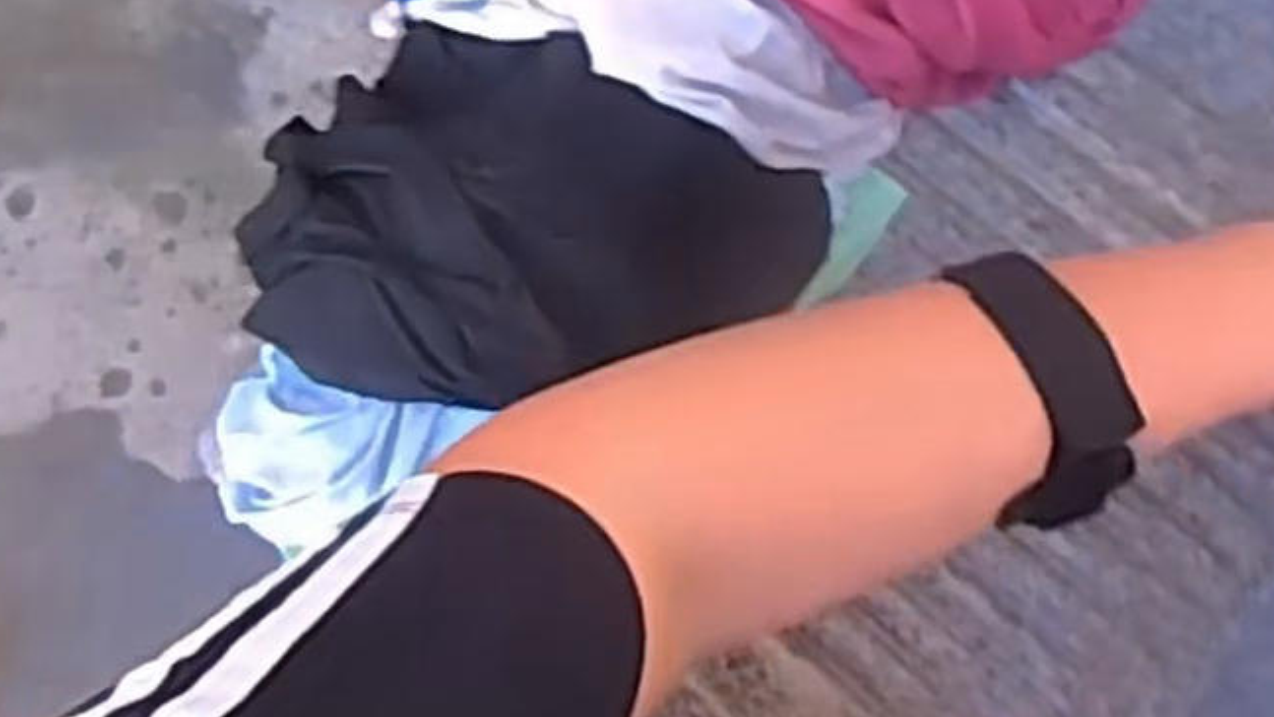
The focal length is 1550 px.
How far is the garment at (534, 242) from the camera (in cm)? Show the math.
Edges: (238, 223), (812, 279)
Physical size ~ 20.4 cm
Size in pixels = sqrt((812 - 238)**2 + (279 - 223)**2) = 577 px
Depth = focal length * physical size / size in pixels = 1550 * 20.4 / 577 = 54.8 cm
